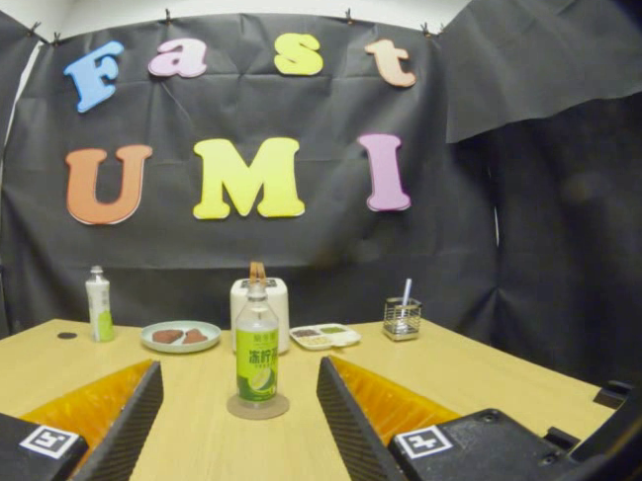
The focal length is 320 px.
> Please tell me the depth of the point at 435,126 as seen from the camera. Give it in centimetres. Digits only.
110.8
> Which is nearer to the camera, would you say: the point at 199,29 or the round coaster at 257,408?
round coaster at 257,408
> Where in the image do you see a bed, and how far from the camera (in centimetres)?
Bed not found
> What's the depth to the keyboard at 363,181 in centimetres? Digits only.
Not in view
